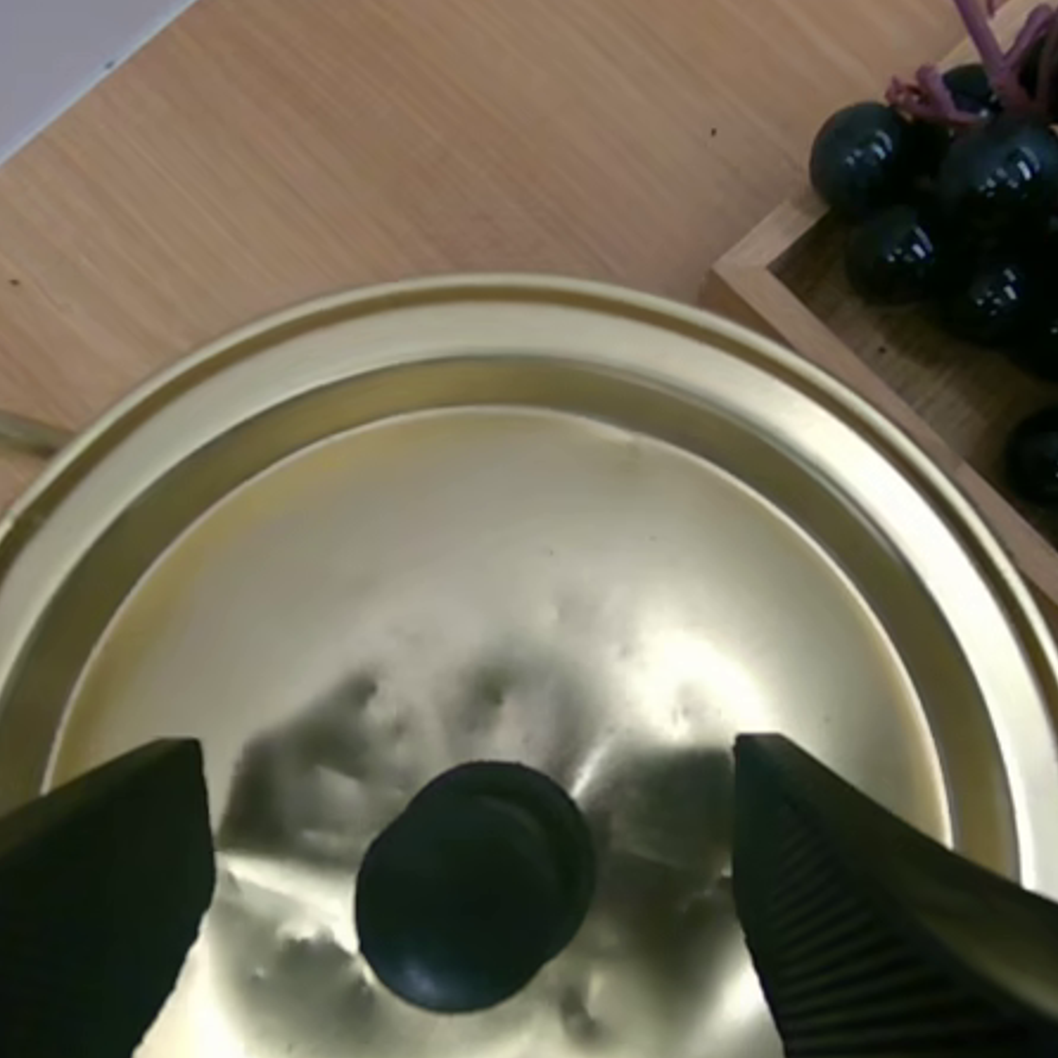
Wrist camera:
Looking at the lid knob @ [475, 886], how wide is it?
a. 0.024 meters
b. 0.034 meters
a
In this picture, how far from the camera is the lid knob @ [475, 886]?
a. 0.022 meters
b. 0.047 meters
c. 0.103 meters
c
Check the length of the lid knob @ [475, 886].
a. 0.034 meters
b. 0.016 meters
a
